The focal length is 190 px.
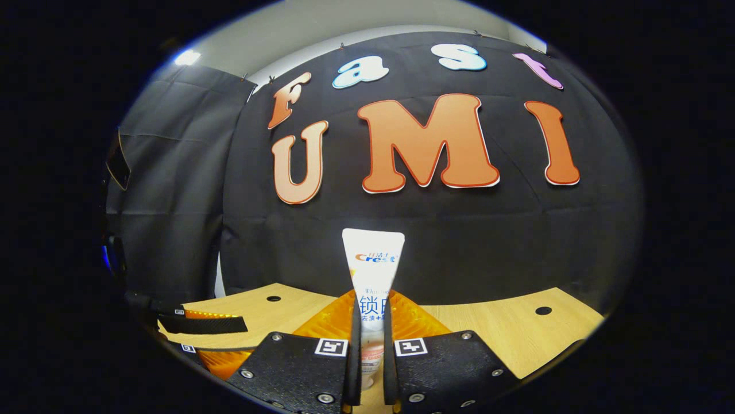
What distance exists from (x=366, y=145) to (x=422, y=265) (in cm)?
40.3

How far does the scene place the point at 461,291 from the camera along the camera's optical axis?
0.423m

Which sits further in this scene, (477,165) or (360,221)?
(360,221)

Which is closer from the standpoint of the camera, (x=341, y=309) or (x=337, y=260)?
(x=341, y=309)

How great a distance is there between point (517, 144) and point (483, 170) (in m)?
0.139

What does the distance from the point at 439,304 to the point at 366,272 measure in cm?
46.1

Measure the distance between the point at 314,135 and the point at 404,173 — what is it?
34.3 centimetres

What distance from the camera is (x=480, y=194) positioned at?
37.9 cm

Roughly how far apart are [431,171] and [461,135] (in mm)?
136

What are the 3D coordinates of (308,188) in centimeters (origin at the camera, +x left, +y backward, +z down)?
(20.2, -56.6, -8.9)

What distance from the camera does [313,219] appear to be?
1.866 feet

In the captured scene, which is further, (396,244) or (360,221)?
(360,221)

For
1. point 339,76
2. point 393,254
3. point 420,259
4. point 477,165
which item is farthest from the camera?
point 339,76

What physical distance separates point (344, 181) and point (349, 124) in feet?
0.676

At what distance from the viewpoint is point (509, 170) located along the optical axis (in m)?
0.339

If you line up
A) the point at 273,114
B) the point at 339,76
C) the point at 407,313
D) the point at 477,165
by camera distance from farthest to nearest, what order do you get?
the point at 273,114 > the point at 339,76 > the point at 477,165 > the point at 407,313

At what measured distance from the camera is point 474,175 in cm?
37.7

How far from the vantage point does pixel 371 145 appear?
470 millimetres

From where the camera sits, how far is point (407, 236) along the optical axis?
46.4cm

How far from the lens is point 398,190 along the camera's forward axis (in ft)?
1.502

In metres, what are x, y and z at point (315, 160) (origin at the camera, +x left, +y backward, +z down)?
(0.176, -0.549, -0.188)

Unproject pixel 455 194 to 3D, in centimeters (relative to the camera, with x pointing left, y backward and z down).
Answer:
(-20.6, -40.5, -5.0)

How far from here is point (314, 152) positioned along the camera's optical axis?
55.0 cm
